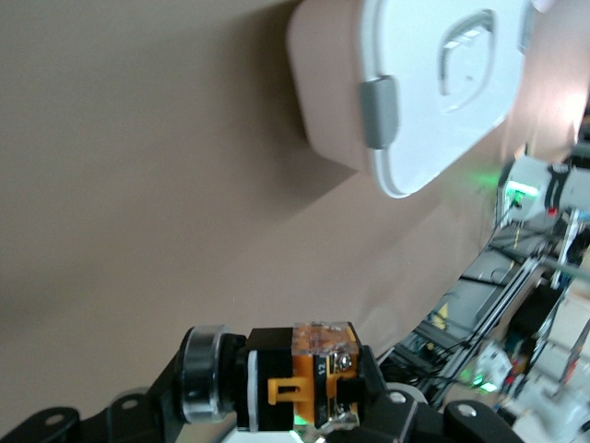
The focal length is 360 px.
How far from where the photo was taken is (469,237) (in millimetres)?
1035

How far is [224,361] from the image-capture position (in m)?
0.128

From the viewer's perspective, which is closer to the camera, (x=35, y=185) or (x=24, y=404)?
(x=35, y=185)

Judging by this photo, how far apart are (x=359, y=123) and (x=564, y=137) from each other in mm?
1499

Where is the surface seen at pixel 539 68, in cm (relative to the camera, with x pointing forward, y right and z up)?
(100.0, 68.3, 44.3)

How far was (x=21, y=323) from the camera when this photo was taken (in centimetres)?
32.4

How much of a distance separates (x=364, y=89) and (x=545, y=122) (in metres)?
1.187

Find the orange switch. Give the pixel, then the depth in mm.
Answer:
(300, 374), 124 mm

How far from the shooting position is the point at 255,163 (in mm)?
443

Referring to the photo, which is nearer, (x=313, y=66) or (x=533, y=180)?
(x=313, y=66)

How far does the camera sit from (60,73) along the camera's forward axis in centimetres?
28.7

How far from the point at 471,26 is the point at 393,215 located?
373mm

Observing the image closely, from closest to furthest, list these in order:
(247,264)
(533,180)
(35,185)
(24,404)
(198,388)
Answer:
(198,388) → (35,185) → (24,404) → (247,264) → (533,180)

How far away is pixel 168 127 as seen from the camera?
358 mm

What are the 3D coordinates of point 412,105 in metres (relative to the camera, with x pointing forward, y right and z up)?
(0.357, 0.115, 0.120)

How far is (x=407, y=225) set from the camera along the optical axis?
0.754 metres

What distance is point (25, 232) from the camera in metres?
0.304

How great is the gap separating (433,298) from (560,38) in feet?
2.786
